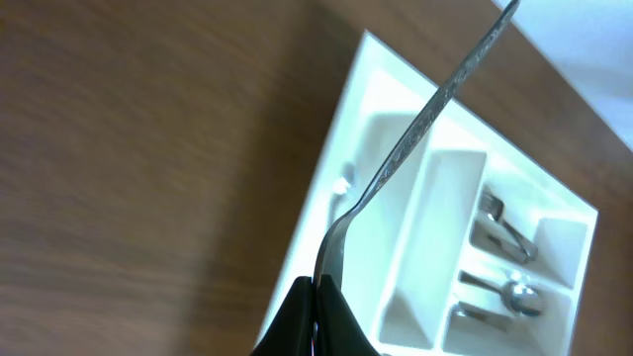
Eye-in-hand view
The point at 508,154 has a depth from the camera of 32.8cm.
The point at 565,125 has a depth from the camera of 48.0cm.
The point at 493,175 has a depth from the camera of 36.7cm.
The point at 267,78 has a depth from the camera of 25.3cm.
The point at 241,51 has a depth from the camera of 24.4cm.
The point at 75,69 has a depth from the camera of 19.3cm.
